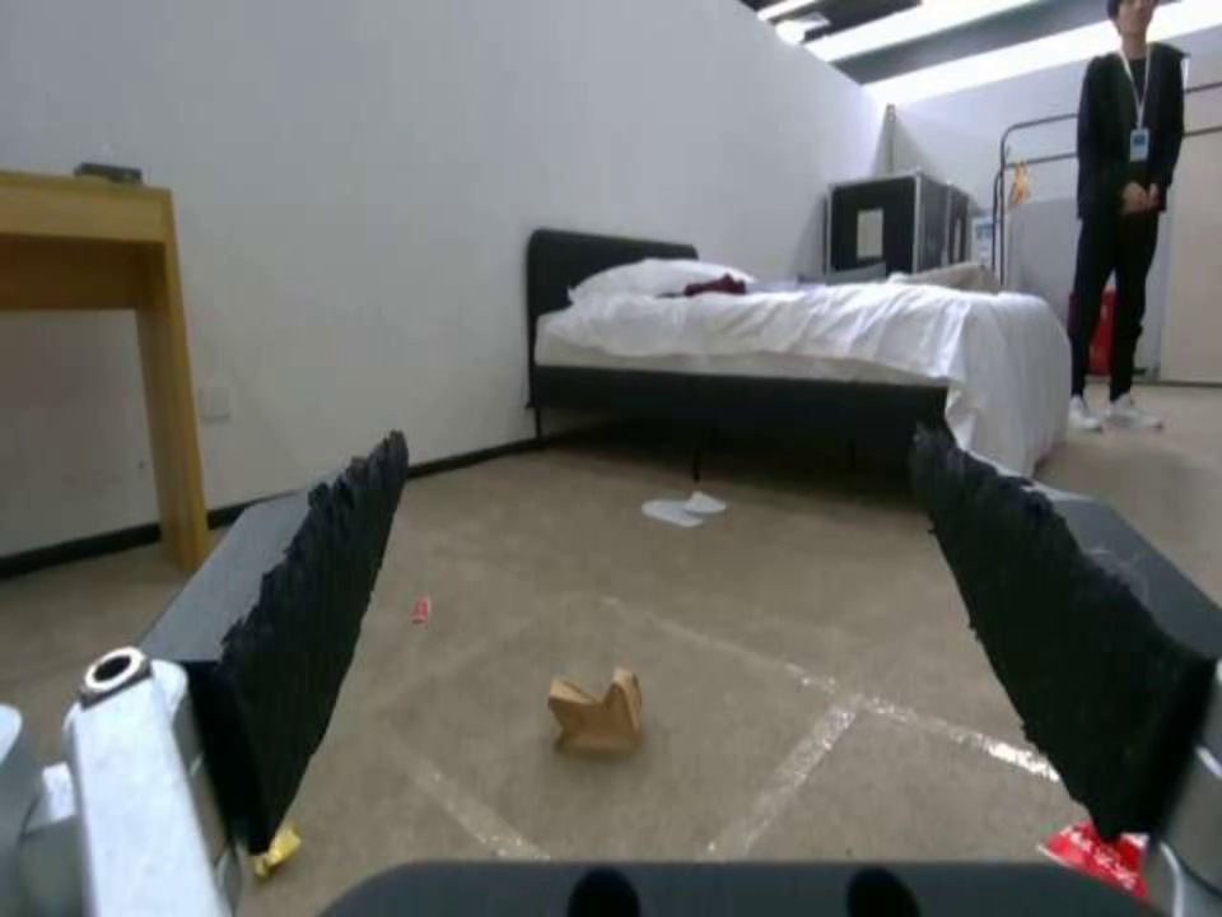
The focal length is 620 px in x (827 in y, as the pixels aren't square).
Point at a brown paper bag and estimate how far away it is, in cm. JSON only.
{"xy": [596, 713], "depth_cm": 96.8}
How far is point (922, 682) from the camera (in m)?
1.12
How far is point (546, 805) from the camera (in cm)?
87.7
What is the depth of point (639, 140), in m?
3.62
